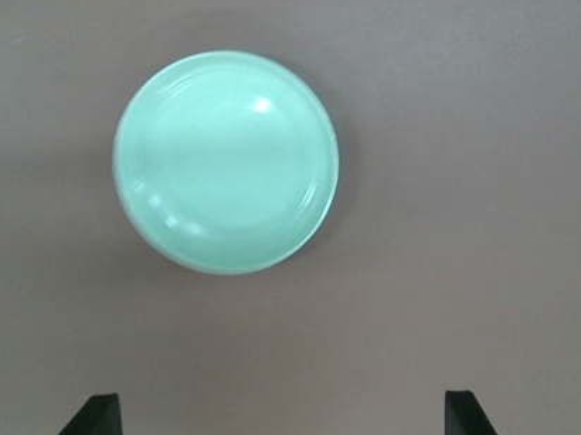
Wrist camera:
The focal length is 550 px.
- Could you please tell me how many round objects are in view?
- Just one
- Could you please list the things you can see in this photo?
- A mint green plate lies on a plain greyish surface, with dark gripper tips at the bottom edge.
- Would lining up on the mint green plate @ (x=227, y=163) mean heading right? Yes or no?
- No.
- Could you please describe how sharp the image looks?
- Slightly soft and grainy
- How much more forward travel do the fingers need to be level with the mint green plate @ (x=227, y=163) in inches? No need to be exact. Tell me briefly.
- Around 14 inches forward.
